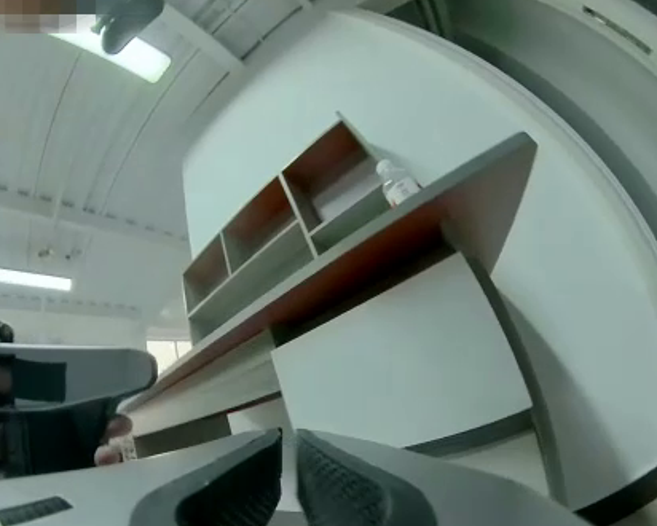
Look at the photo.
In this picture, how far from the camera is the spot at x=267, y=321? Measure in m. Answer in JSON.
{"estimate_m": 0.242}
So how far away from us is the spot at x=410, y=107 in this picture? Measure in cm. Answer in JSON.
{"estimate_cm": 72.7}
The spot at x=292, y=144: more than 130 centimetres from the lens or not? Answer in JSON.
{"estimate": false}
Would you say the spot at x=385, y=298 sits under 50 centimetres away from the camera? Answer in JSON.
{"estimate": true}
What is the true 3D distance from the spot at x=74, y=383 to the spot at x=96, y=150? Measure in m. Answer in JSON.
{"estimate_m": 2.487}
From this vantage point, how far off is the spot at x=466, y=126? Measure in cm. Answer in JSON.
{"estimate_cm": 62.4}
